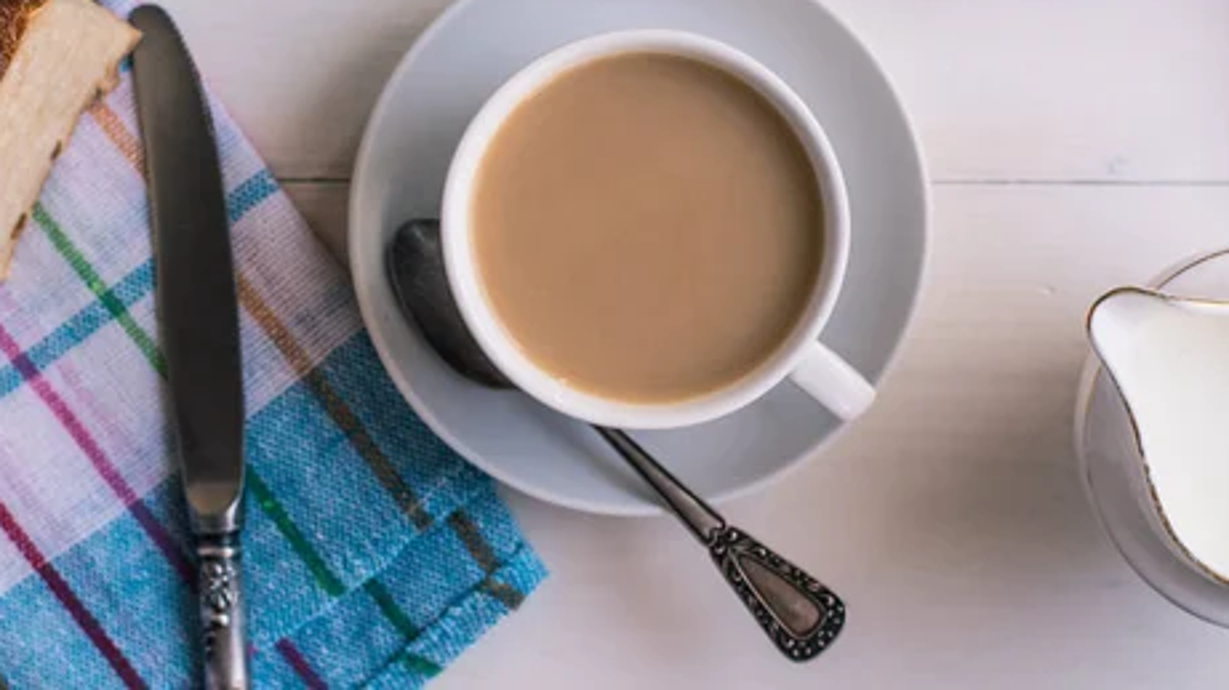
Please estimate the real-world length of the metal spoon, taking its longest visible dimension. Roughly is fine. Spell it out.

Six inches

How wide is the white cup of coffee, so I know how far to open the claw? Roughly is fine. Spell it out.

Four inches

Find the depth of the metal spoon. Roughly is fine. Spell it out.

Twenty-three inches

